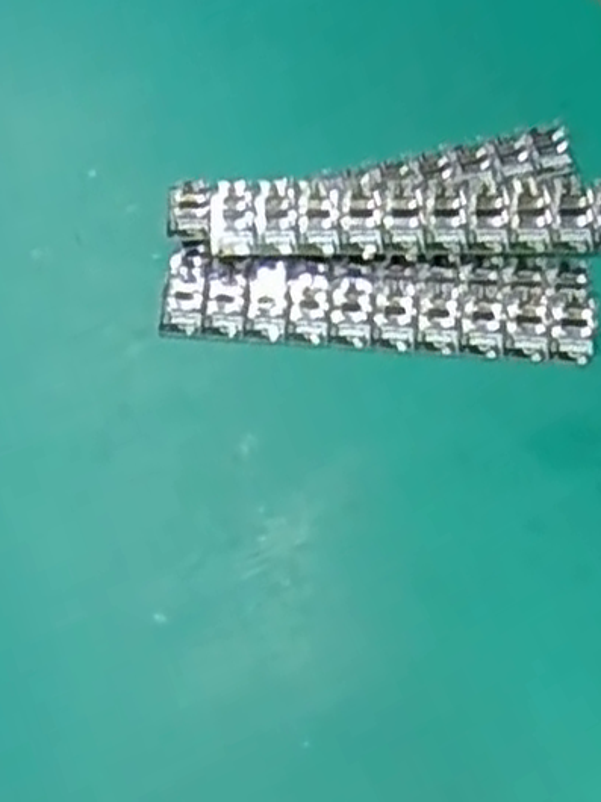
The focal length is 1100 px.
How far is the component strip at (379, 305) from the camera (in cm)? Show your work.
Edges: (165, 285), (597, 316)
Physical size ≈ 11.0 cm
Size in pixels = √((597 - 165)² + (316 - 285)²) = 433 px
Depth = focal length · physical size / size in pixels = 1100 · 11.0 / 433 = 27.9 cm
